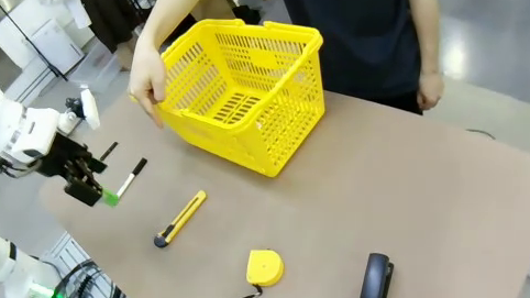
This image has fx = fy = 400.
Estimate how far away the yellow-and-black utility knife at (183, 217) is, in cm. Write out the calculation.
Real size ≈ 14.4 cm
Endpoints: (157, 245), (206, 194)
Apparent size = √((206 − 157)² + (245 − 194)²) = 71 px
Distance = focal length × real size / apparent size = 400 × 14.4 / 71 = 81.1 cm
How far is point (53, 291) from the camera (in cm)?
101.1
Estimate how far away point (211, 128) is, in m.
0.65
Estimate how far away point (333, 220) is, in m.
0.66
